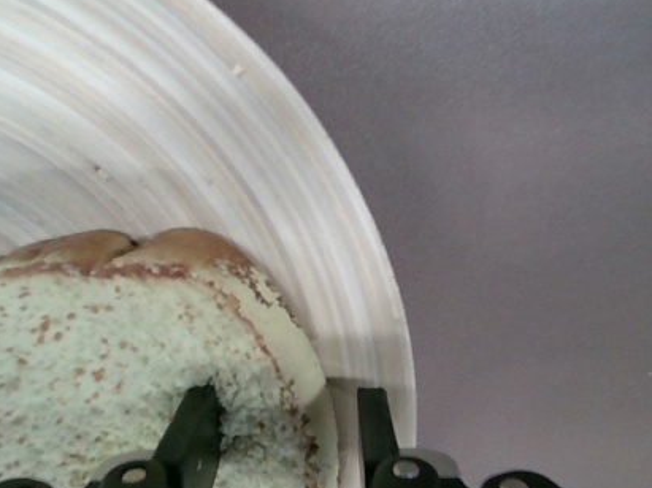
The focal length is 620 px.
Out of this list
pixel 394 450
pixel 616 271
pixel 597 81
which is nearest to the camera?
pixel 394 450

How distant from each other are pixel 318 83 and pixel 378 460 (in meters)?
0.102

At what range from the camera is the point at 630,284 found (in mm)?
206

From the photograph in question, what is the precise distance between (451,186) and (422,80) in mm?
34

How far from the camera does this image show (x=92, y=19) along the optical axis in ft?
0.436

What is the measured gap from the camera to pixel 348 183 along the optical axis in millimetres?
145

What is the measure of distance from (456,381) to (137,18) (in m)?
0.150

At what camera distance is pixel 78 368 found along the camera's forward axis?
0.153 m

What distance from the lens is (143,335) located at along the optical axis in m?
0.151

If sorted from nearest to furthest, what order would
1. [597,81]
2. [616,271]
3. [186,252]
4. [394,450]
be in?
[394,450] < [186,252] < [597,81] < [616,271]

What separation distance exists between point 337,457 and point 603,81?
0.444 feet

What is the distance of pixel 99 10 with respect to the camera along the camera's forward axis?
0.430 ft

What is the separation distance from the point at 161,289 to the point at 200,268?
0.011 meters

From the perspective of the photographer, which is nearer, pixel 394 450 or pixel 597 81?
pixel 394 450

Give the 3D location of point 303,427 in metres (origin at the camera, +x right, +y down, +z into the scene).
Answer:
(-0.006, 0.046, 0.160)

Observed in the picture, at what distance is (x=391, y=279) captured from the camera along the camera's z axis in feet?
0.502

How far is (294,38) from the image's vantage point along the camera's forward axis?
0.556 feet

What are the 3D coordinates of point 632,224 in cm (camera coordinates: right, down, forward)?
(10.0, -0.7, 19.9)

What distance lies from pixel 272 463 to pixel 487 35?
0.435ft

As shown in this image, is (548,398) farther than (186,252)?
Yes

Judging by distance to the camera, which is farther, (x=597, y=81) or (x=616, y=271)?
(x=616, y=271)

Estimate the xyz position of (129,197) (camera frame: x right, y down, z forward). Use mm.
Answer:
(-50, -12, 157)

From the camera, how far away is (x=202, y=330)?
151 mm
